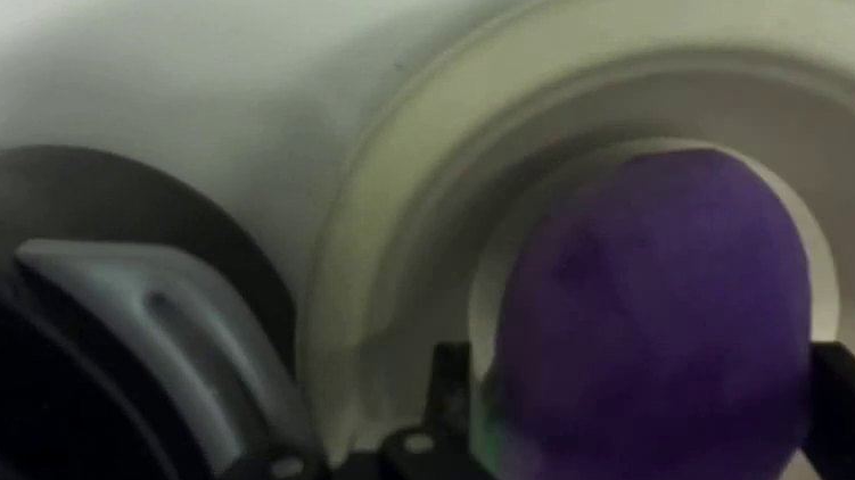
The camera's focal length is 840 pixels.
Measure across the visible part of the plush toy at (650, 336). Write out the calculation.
Actual size: about 7.9 cm
Edges: (499, 226), (800, 447)
Size in pixels = sqrt((800 - 499)^2 + (447 - 226)^2) = 373 px
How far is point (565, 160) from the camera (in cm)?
18.3
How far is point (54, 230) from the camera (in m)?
0.134
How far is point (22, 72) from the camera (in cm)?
19.0
